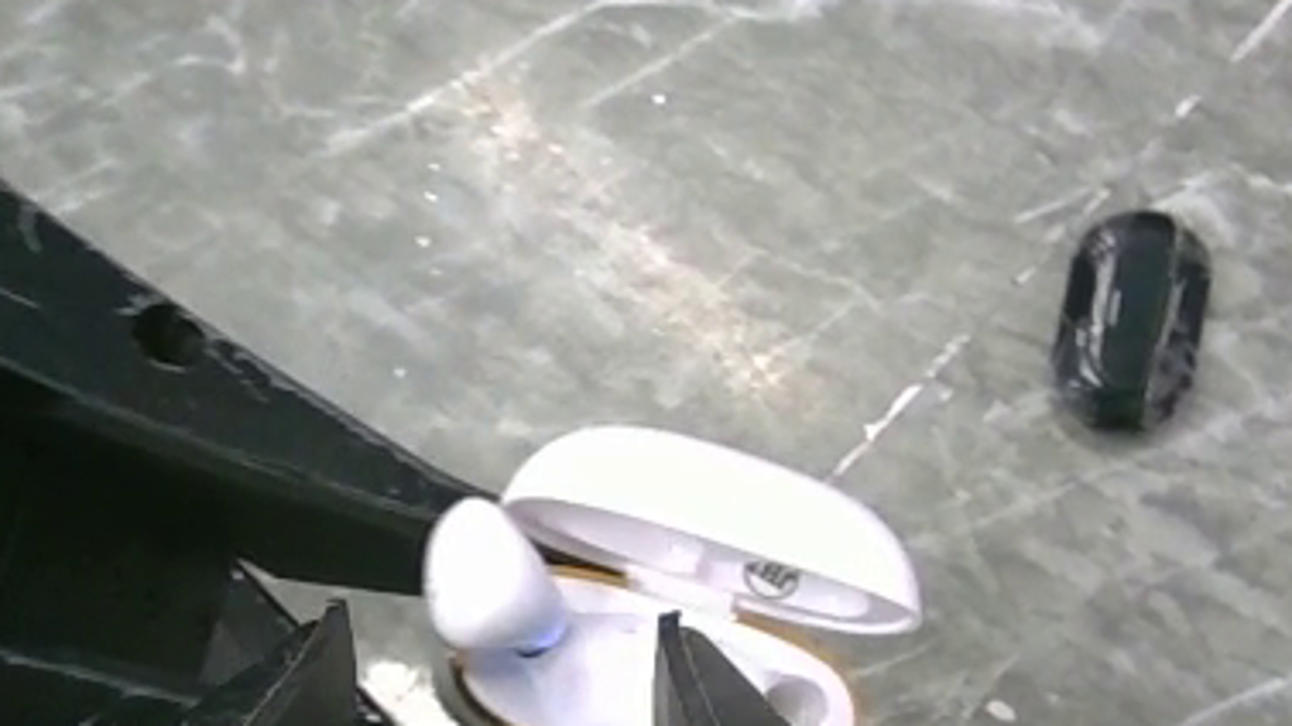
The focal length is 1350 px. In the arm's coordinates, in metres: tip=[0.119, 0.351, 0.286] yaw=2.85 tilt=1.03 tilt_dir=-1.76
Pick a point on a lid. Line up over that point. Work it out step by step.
Lid: at (765, 539)
Where the gripper would land: (501, 656)
Error right in the picture ≈ 0.029 m
Error up in the picture ≈ 0.013 m
Picture right, in the arm's axes = (cos(yaw), sin(yaw)) = (cos(2.85), sin(2.85)) = (-0.958, 0.287)
Picture up, in the arm's axes = (-sin(yaw), cos(yaw)) = (-0.287, -0.958)
Move = error right × picture right + error up × picture up = 0.029 × (-0.958, 0.287) + 0.013 × (-0.287, -0.958) = (-0.032, -0.004) m
Goal = tip + move = (0.119, 0.351) + (-0.032, -0.004) = (0.087, 0.347) m
Distance to move = √((-0.032)² + (-0.004)²) = 0.032 m
Lined up before moving (within 0.02 m)? 0.032 ≥ 0.02, so no
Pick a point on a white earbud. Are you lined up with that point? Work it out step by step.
White earbud: at (491, 590)
Where the gripper would land: (501, 656)
Error right in the picture ≈ -0.001 m
Error up in the picture ≈ 0.007 m
Picture right, in the arm's axes = (cos(yaw), sin(yaw)) = (cos(2.85), sin(2.85)) = (-0.958, 0.287)
Picture up, in the arm's axes = (-sin(yaw), cos(yaw)) = (-0.287, -0.958)
Move = error right × picture right + error up × picture up = -0.001 × (-0.958, 0.287) + 0.007 × (-0.287, -0.958) = (-0.001, -0.007) m
Goal = tip + move = (0.119, 0.351) + (-0.001, -0.007) = (0.118, 0.344) m
Distance to move = √((-0.001)² + (-0.007)²) = 0.007 m
Lined up (within 0.02 m)? 0.007 < 0.02, so yes
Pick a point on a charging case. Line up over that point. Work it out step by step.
Charging case: at (690, 529)
Where the gripper would land: (501, 656)
Error right in the picture ≈ 0.021 m
Error up in the picture ≈ 0.014 m
Picture right, in the arm's axes = (cos(yaw), sin(yaw)) = (cos(2.85), sin(2.85)) = (-0.958, 0.287)
Picture up, in the arm's axes = (-sin(yaw), cos(yaw)) = (-0.287, -0.958)
Move = error right × picture right + error up × picture up = 0.021 × (-0.958, 0.287) + 0.014 × (-0.287, -0.958) = (-0.024, -0.007) m
Goal = tip + move = (0.119, 0.351) + (-0.024, -0.007) = (0.095, 0.344) m
Distance to move = √((-0.024)² + (-0.007)²) = 0.025 m
Lined up before moving (within 0.02 m)? 0.025 ≥ 0.02, so no
